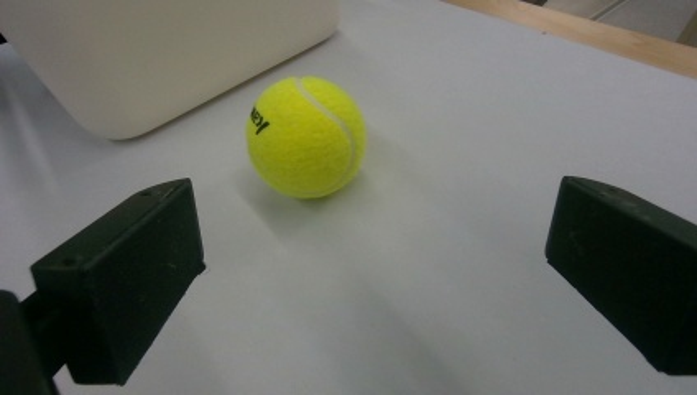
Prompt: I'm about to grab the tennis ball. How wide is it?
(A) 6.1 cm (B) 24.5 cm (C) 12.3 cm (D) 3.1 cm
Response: A

